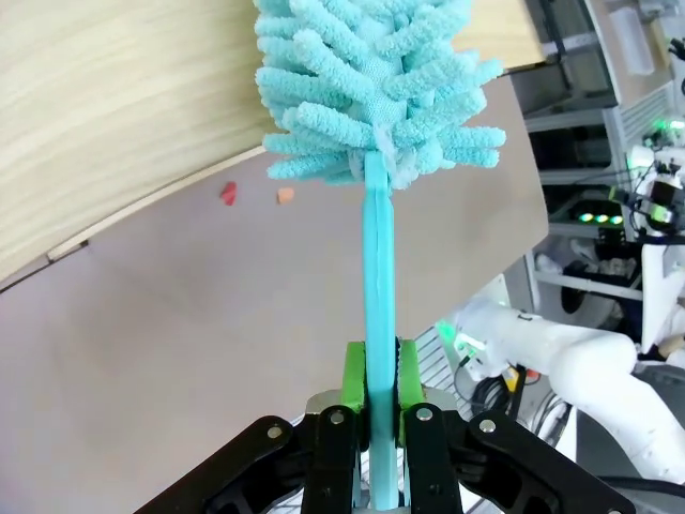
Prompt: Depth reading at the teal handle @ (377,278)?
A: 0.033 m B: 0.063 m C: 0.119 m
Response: C: 0.119 m

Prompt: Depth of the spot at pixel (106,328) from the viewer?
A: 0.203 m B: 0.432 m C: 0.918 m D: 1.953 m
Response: B: 0.432 m

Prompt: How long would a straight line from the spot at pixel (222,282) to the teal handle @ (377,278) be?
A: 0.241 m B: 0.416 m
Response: B: 0.416 m

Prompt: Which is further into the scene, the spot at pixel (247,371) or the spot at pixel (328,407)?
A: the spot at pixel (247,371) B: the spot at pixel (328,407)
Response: A: the spot at pixel (247,371)

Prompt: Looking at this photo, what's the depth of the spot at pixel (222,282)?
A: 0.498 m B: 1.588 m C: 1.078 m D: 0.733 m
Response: A: 0.498 m

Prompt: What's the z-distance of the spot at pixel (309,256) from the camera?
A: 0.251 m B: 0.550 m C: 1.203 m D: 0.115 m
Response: B: 0.550 m

